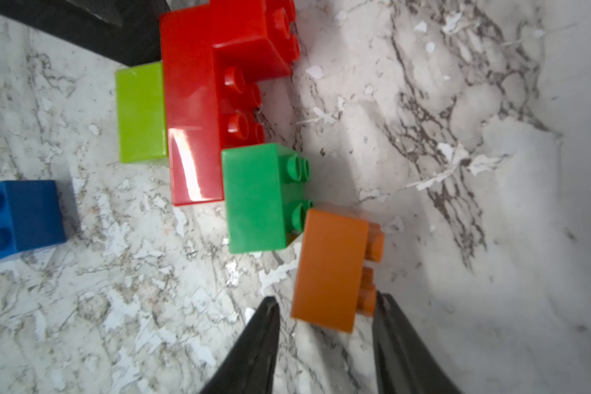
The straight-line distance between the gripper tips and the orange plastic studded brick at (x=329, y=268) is 1.2 inches.
